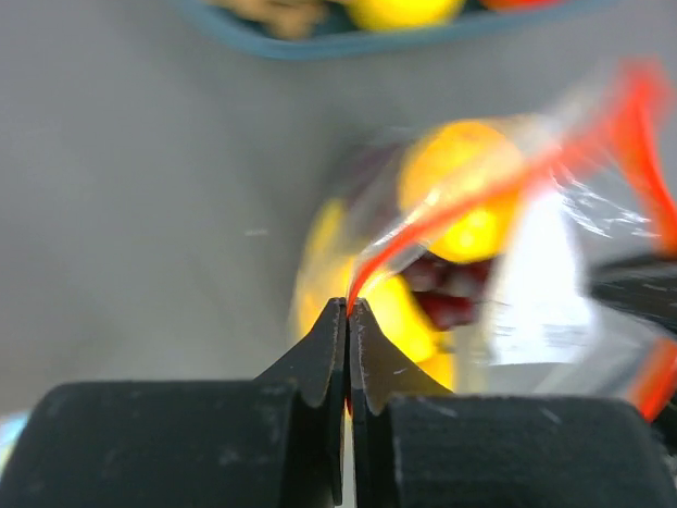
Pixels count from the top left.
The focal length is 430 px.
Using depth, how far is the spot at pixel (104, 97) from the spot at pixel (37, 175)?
A string stretched from the spot at pixel (104, 97) to the spot at pixel (37, 175) would measure 7.1 cm.
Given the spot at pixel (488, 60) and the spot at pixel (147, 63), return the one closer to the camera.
Of the spot at pixel (488, 60) and the spot at pixel (147, 63), the one in front from the camera's view is the spot at pixel (147, 63).
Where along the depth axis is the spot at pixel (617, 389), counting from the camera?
Judging by eye, the spot at pixel (617, 389) is 41.7 cm from the camera.
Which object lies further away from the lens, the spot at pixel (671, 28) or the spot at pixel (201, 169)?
Of the spot at pixel (671, 28) and the spot at pixel (201, 169), the more distant from the viewpoint is the spot at pixel (671, 28).
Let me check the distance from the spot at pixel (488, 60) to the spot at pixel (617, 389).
The estimated distance from the spot at pixel (617, 389) to the spot at pixel (488, 60) is 34.5 cm.
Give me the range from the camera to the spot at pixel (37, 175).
From the viewpoint of this photo, the spot at pixel (37, 175) is 29.4 cm away.
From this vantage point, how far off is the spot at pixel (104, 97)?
The range from the camera to the spot at pixel (104, 97) is 30.2 cm.
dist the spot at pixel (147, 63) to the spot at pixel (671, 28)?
The Euclidean distance from the spot at pixel (147, 63) to the spot at pixel (671, 28) measures 49.6 cm.
